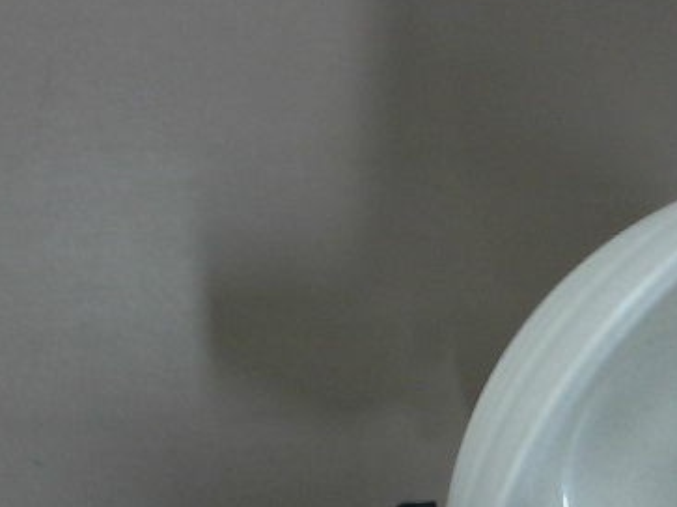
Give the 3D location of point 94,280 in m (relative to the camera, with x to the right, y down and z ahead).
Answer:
(-0.055, 0.006, 0.196)

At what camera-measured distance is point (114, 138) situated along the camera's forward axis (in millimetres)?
191

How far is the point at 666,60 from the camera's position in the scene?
0.644 feet

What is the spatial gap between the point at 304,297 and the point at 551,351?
0.252 ft

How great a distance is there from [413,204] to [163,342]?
0.065 m

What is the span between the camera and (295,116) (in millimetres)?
193

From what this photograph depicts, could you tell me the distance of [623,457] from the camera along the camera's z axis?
0.628ft

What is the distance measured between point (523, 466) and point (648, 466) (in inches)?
3.02

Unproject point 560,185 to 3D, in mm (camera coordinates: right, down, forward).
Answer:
(52, -16, 199)

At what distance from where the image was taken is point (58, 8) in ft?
0.609

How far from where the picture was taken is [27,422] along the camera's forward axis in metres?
0.201

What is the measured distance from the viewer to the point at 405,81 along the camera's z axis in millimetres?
193

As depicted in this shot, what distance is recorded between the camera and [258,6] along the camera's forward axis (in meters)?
0.188

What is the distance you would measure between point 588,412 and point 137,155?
11.5 centimetres

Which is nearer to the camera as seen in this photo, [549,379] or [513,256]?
[549,379]

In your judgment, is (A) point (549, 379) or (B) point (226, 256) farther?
(B) point (226, 256)

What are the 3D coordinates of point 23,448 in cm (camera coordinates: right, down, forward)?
(-7.2, 4.5, 20.2)

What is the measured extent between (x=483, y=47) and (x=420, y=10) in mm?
17

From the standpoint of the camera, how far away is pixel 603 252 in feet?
0.501

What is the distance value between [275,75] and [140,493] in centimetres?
10.2
